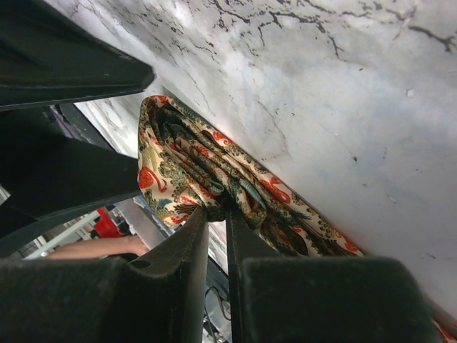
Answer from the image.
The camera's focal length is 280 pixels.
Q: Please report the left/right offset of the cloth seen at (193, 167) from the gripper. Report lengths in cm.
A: left 1.2 centimeters
